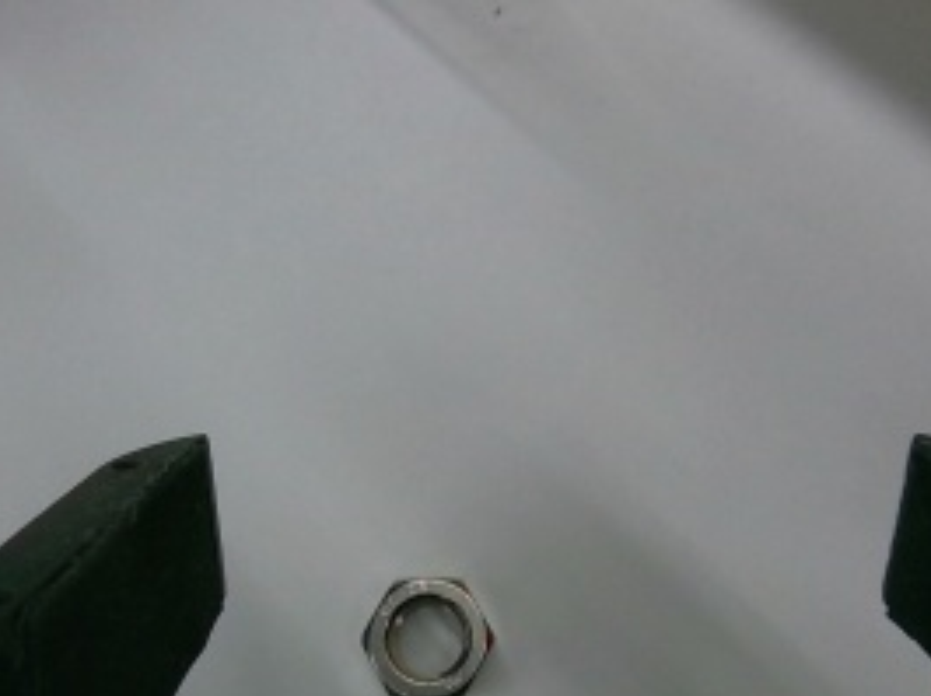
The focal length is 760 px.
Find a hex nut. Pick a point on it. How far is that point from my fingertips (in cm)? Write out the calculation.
Where the fingertips would meet: at (545, 463), depth ≈ 11.2 cm
Hex nut: at (411, 690), depth ≈ 13.3 cm
Forward = object depth - fingertip depth = 13.3 - 11.2 = 2.1 cm
Right of the fingertips ≈ -2.2 cm
Down from the fingertips ≈ 4.1 cm
Total distance = sqrt(forward^2 + right^2 + down^2) = sqrt(2.1^2 + (-2.2)^2 + 4.1^2) = 5.1 cm
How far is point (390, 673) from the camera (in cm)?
13.4
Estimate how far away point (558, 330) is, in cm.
16.3
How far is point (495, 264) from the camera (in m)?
0.168
